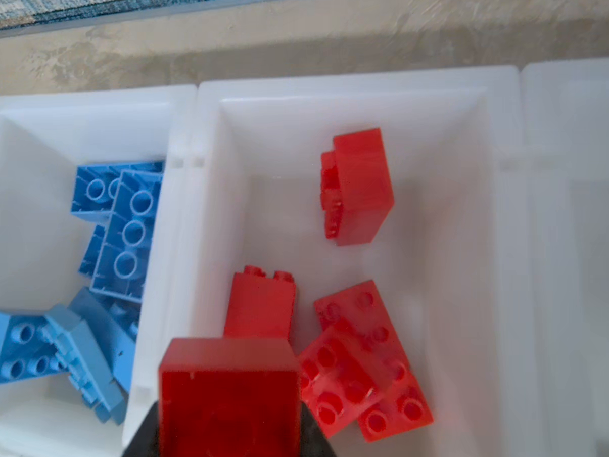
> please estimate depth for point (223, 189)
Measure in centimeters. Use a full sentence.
The range from the camera to point (223, 189) is 15.3 cm.
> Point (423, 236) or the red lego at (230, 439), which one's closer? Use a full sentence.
Between the red lego at (230, 439) and point (423, 236), the one closer to the camera is the red lego at (230, 439).
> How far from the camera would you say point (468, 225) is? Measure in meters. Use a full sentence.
The camera sees point (468, 225) at a depth of 0.146 m.
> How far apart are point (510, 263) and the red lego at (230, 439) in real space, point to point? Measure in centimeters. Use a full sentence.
Between point (510, 263) and the red lego at (230, 439), the distance is 10.1 cm.
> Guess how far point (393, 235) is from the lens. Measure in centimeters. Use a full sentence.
The camera is separated from point (393, 235) by 20.5 cm.
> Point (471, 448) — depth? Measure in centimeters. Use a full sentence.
Relative to the camera, point (471, 448) sits at a depth of 12.9 cm.
